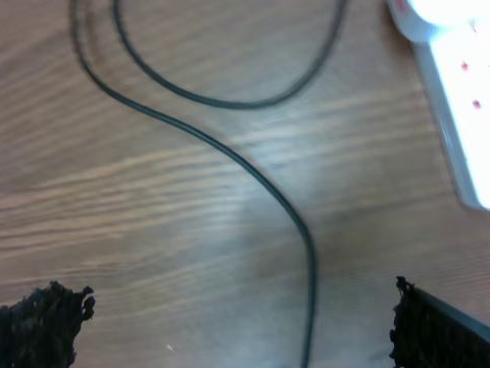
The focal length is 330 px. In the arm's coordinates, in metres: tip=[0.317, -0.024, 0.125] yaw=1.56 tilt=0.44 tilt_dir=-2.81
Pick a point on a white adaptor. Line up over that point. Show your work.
White adaptor: pixel (486, 41)
Going straight down, the gripper lands at: (271, 231)
Offset right in the picture ≈ 0.119 m
Offset up in the picture ≈ 0.111 m
Picture right, in the arm's axes = (cos(yaw), sin(yaw)) = (cos(1.56), sin(1.56)) = (0.011, 1.000)
Picture up, in the arm's axes = (-sin(yaw), cos(yaw)) = (-1.000, 0.011)
Move = offset right * picture right + offset up * picture up = 0.119 * (0.011, 1.000) + 0.111 * (-1.000, 0.011) = (-0.110, 0.120) m
Target = tip + move = (0.317, -0.024) + (-0.110, 0.120) = (0.207, 0.096) m
Distance to move = sqrt((-0.110)^2 + 0.120^2) = 0.163 m
Already lined up (within 0.02 m)? 0.163 >= 0.02, so no
